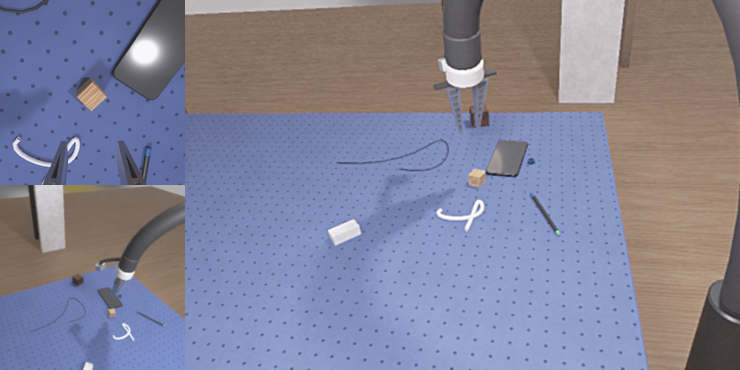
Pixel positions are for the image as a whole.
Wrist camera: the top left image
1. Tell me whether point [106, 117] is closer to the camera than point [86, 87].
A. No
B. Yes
A
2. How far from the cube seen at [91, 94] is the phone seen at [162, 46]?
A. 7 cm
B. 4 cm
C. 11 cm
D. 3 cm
C
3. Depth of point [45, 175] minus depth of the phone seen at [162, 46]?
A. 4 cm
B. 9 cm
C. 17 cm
A
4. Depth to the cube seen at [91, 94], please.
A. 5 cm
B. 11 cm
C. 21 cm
C
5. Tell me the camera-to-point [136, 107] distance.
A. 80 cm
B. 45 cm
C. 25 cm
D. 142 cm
C
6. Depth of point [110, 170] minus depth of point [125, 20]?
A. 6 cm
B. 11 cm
A
